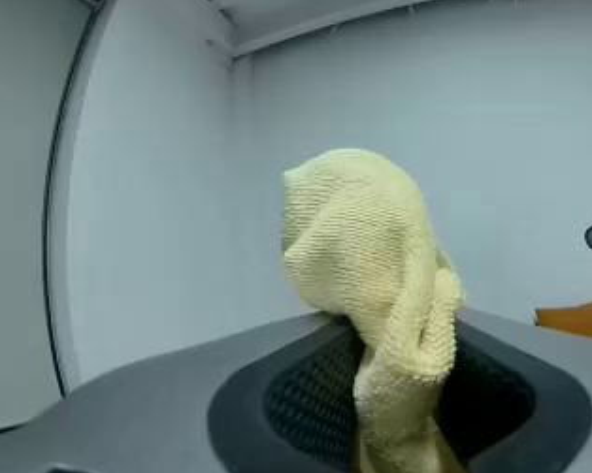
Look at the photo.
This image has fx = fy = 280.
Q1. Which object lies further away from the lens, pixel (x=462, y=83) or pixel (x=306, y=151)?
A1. Pixel (x=306, y=151) is further away.

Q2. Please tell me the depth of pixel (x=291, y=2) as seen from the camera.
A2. Estimated at 159 centimeters.

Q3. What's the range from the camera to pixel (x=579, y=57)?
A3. It's about 87 centimeters away.

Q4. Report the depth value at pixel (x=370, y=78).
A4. Depth: 155 centimeters.

